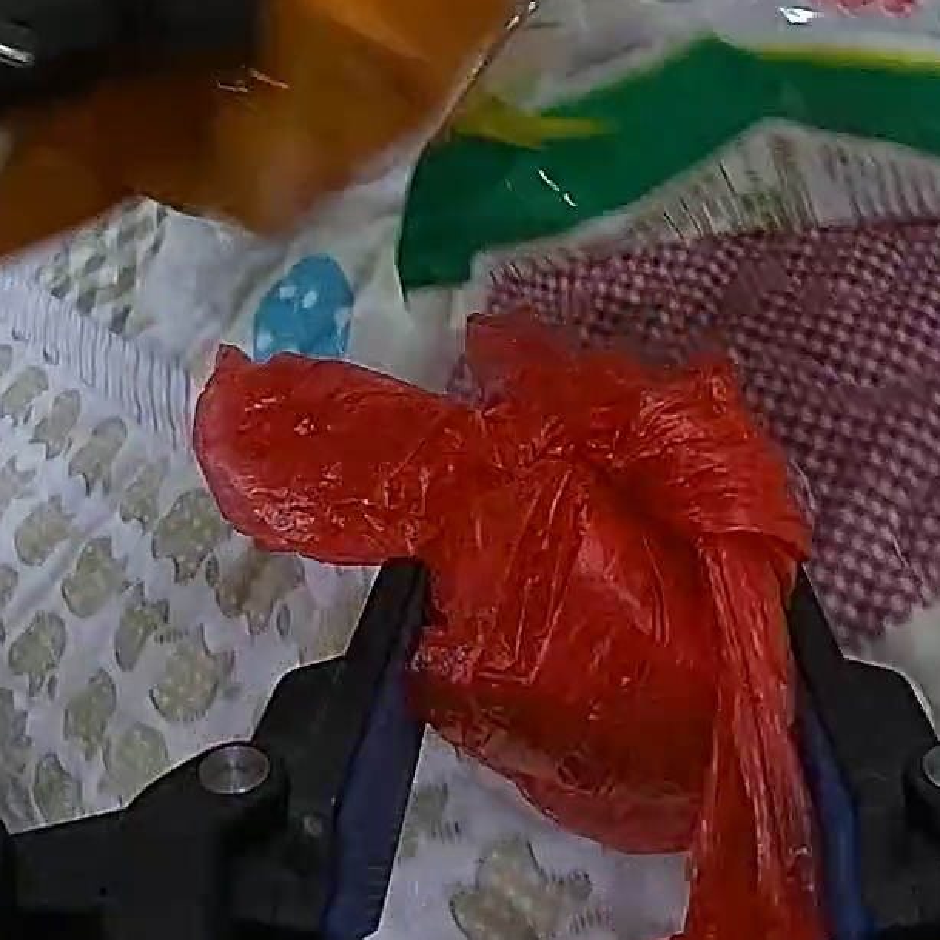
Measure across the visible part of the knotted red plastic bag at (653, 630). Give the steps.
True size ≈ 4.4 cm
Edges: (484, 764), (803, 514)
Size in the image = √((803 − 484)² + (764 − 514)²) = 405 px
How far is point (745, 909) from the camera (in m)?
0.079
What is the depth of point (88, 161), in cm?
10.7
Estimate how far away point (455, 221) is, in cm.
18.8
